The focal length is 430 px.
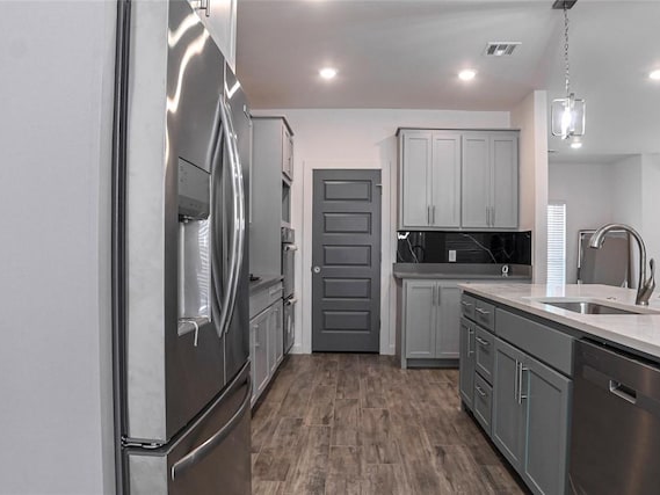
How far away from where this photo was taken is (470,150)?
14.4 ft

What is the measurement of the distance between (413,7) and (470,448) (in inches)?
107

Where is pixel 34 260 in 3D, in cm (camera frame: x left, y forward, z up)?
(60, 90, -3)

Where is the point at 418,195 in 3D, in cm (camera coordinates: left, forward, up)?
(-91, 442, 53)

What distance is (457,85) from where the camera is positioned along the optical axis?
4006 mm

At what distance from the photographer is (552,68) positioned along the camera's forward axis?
3577 mm

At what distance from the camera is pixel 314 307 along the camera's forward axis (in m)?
4.76

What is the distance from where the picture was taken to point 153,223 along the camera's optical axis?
1.00 meters

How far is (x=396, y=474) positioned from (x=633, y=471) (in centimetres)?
127

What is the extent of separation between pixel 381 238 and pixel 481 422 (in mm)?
2513

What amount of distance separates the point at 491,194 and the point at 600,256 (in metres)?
3.82

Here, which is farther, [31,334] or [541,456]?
[541,456]

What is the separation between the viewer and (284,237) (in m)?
4.09

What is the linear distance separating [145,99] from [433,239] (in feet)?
13.1

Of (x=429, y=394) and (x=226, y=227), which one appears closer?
(x=226, y=227)

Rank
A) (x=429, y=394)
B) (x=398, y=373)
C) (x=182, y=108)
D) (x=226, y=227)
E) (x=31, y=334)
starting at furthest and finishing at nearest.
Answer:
(x=398, y=373)
(x=429, y=394)
(x=226, y=227)
(x=182, y=108)
(x=31, y=334)

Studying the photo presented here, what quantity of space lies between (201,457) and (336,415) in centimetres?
193

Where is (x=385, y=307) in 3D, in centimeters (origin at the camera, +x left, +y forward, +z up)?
(-61, 473, -66)

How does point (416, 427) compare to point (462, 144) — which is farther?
point (462, 144)

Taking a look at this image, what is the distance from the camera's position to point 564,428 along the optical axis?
1.53 meters

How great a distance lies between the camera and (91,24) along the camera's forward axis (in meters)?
0.94

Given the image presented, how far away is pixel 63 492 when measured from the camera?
37.4 inches

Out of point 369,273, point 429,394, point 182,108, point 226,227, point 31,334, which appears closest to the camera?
point 31,334
